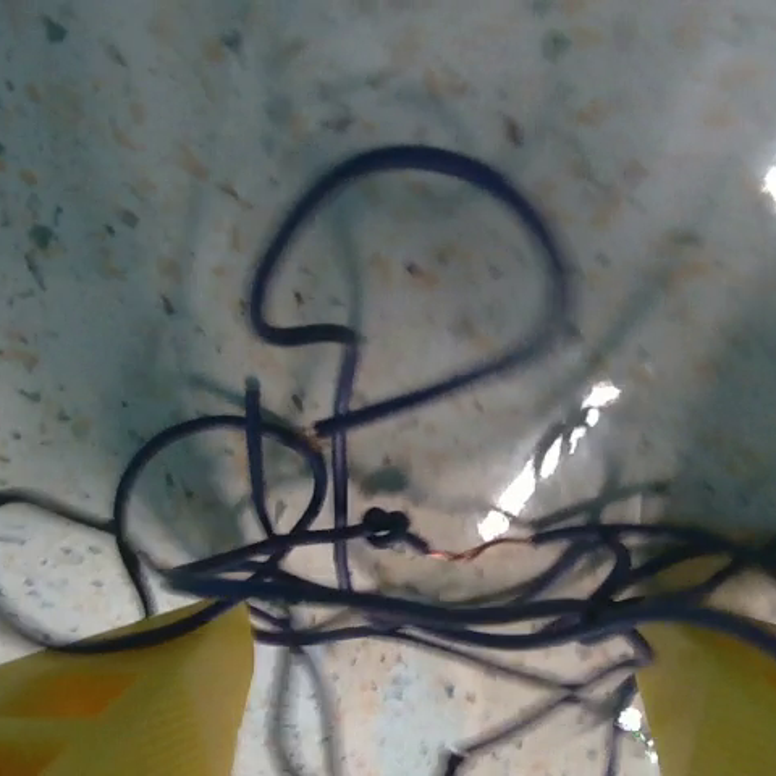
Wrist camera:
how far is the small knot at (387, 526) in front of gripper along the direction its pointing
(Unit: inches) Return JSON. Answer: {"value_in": 0.2}
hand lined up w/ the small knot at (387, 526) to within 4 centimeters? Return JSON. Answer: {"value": true}
